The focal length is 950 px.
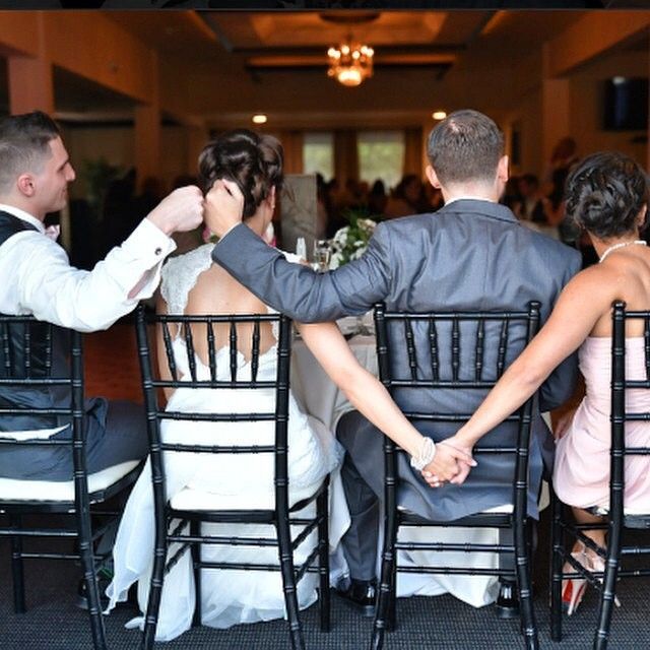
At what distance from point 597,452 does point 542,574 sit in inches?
36.0

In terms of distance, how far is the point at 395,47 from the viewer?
11594 millimetres

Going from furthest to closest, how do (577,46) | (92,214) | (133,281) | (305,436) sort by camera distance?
(92,214)
(577,46)
(305,436)
(133,281)

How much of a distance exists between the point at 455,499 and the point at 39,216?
1390mm

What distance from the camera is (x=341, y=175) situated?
18078mm

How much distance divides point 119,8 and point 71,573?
97.6 inches

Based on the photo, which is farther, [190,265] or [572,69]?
[572,69]

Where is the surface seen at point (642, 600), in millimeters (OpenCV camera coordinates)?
(1010, 878, 3025)

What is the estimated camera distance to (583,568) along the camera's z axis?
2.61 meters

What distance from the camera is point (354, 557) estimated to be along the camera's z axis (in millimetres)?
2969

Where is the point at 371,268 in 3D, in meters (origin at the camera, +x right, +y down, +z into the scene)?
(0.11, -0.14, 2.31)

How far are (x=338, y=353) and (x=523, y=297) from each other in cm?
48

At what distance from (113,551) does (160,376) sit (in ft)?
1.81

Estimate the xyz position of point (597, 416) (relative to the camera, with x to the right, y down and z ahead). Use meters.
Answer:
(0.72, 0.24, 2.50)

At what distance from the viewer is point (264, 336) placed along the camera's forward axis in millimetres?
2617

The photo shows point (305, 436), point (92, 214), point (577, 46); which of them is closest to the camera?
point (305, 436)

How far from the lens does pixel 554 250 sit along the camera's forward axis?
234cm

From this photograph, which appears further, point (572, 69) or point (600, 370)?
point (572, 69)

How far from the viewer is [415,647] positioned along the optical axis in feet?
8.94

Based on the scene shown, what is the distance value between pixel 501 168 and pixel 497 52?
10655 mm

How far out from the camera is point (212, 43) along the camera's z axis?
448 inches

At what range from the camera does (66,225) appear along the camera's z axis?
1204cm

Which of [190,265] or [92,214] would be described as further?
[92,214]
